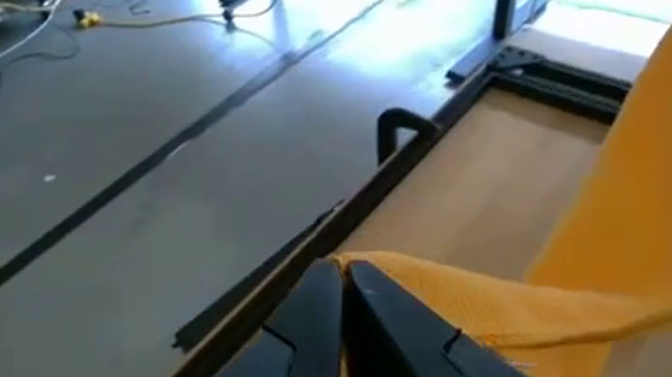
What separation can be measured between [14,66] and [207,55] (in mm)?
973

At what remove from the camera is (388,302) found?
85 mm

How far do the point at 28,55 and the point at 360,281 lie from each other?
10.338ft

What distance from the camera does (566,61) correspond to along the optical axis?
2.731 ft

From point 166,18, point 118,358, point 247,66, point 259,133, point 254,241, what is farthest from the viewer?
point 166,18

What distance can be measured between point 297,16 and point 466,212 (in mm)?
2551

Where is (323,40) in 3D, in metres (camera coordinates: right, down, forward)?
(-0.071, -0.735, 2.783)

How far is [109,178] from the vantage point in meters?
2.059

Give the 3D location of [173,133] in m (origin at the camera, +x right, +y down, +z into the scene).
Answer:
(-0.671, -0.226, 2.248)

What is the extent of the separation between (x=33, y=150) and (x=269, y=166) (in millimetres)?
998

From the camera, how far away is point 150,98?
2.452 metres

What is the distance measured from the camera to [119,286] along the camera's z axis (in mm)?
1691

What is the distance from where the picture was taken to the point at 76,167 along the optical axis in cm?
211.2

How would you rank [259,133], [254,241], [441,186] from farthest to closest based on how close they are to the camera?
[259,133], [254,241], [441,186]

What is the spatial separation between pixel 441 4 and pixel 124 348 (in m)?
2.322

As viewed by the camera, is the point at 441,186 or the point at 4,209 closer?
the point at 441,186

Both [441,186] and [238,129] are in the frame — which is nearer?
[441,186]

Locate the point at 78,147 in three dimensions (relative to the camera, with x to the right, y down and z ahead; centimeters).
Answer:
(-105.9, -17.0, 221.2)

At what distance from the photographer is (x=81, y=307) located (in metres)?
1.635

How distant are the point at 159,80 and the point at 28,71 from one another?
27.19 inches

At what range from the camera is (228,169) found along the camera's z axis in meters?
2.087

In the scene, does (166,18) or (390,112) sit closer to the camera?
(390,112)

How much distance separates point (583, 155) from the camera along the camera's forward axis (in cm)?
70.6
